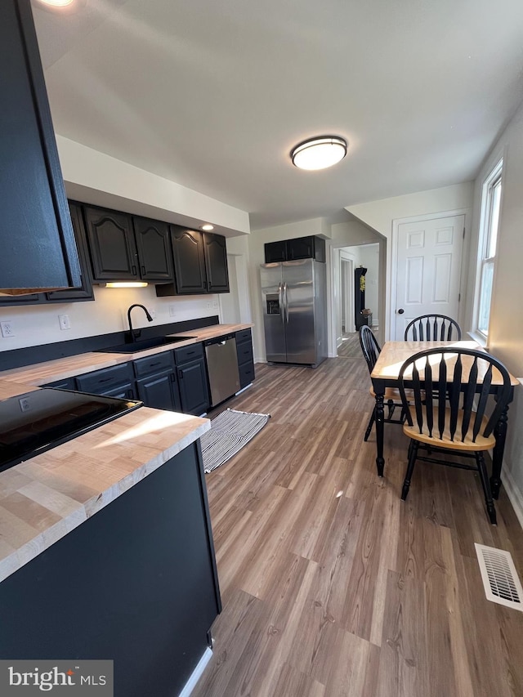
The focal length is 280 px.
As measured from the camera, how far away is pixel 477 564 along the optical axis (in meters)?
1.29

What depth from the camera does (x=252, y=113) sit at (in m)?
1.73

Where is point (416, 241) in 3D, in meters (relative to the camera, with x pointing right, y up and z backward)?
(2.00, 1.38, -3.56)

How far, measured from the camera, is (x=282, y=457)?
7.36 ft

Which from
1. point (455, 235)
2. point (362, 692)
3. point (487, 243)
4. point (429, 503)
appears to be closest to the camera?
point (362, 692)

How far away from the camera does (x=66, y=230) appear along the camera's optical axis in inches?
31.4

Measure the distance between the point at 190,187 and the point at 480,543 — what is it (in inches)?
135

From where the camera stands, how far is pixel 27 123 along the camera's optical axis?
0.71 metres

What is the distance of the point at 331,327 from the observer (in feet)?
16.7

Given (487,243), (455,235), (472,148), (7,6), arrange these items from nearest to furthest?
(7,6) → (472,148) → (487,243) → (455,235)

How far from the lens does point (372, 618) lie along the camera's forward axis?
1.12 meters

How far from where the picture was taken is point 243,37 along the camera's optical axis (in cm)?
123

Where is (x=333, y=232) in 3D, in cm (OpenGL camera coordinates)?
(124, 199, -473)

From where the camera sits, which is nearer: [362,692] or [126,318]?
[362,692]

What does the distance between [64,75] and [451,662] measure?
2968 millimetres

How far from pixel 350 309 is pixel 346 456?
5.93 meters

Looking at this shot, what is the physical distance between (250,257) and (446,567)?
4.72m

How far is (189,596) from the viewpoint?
3.09 ft

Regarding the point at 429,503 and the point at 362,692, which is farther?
the point at 429,503

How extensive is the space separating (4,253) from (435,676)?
1.85 meters

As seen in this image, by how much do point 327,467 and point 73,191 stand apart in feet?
9.10

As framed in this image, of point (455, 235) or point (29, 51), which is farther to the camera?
point (455, 235)

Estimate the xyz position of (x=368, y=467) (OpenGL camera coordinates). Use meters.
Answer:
(0.80, -0.88, -2.04)
